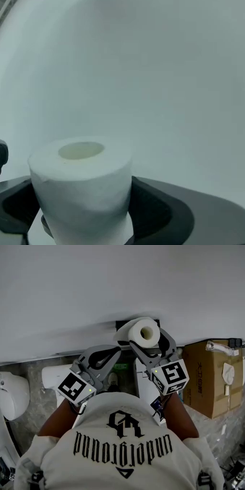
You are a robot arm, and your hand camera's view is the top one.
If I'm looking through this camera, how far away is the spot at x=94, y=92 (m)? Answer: I'd estimate 0.187 meters.
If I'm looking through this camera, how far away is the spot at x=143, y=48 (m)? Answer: I'd estimate 0.166 meters.
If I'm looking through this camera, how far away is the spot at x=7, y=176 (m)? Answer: I'd estimate 0.327 meters.
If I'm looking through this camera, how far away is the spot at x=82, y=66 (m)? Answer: I'd estimate 0.192 meters.
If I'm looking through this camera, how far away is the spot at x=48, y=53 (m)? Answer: I'd estimate 0.223 meters.
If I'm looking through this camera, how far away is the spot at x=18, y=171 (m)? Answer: I'd estimate 0.279 meters.
